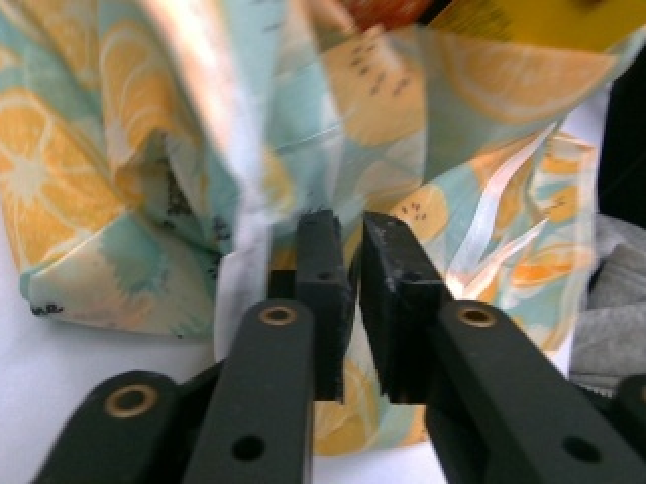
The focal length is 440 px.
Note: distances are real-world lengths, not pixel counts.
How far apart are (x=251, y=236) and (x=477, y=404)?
0.159ft

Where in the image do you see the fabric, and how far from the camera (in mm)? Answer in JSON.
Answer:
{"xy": [128, 172], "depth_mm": 94}

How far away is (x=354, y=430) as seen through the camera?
11.9 cm

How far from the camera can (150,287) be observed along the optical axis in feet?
0.300

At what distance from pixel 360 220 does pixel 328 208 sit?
0.012 meters

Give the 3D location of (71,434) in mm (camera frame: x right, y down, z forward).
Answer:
(-30, 23, 51)

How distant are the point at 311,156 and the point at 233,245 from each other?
0.024 meters

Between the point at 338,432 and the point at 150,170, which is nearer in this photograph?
the point at 150,170

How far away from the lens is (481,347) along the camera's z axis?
0.213ft

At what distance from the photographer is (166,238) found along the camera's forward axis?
0.097 meters

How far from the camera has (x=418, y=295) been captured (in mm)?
77

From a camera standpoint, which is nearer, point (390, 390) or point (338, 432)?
point (390, 390)

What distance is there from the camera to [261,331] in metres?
0.067

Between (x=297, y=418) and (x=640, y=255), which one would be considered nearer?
(x=297, y=418)

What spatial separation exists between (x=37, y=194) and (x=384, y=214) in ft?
0.248

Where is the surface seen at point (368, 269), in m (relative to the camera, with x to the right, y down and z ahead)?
(0.010, 0.006, 0.095)

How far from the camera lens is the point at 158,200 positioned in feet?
0.317

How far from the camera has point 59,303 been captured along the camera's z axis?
0.081m
